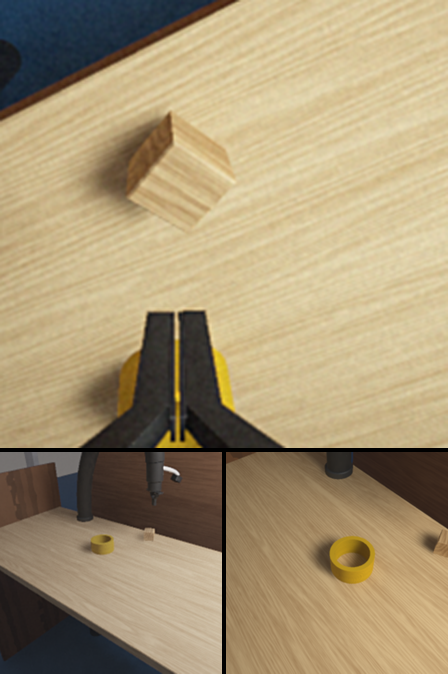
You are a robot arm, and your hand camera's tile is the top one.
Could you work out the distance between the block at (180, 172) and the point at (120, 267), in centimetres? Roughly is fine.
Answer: 12 cm
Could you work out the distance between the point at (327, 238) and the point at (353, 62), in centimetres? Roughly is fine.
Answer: 13 cm
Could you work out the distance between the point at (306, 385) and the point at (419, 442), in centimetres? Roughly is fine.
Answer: 20 cm
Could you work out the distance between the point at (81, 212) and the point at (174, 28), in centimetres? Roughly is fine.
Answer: 13 cm
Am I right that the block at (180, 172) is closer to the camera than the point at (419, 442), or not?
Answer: yes
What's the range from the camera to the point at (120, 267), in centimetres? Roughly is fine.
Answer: About 31 cm from the camera.
